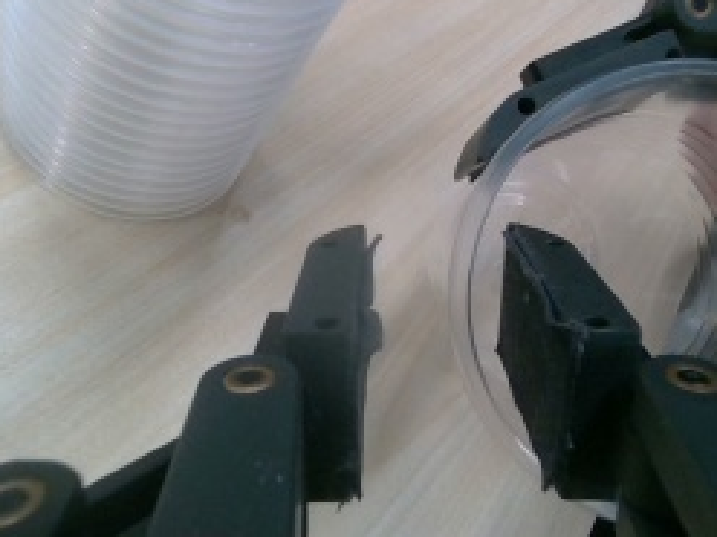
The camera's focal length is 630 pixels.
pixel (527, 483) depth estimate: 20.2 cm
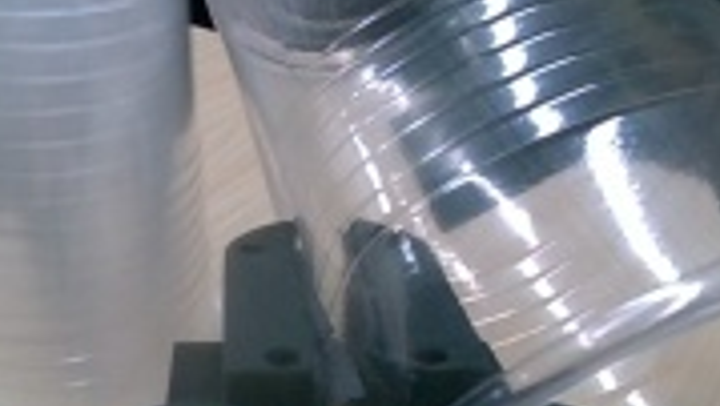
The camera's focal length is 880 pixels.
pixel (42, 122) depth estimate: 13.2 cm
